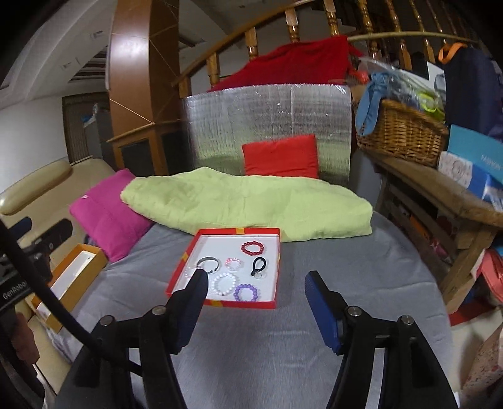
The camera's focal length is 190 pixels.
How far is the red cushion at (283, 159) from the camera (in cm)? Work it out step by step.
True size ≈ 40.6 cm
Opposite edges: (244, 164), (317, 155)
Size in pixels = √((317 - 244)² + (164 - 155)²) = 74 px
Distance from the camera = focal length · true size / size in pixels = 190 · 40.6 / 74 = 104.2 cm
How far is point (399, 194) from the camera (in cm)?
84.0
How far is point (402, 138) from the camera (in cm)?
49.4
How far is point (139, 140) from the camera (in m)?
0.92
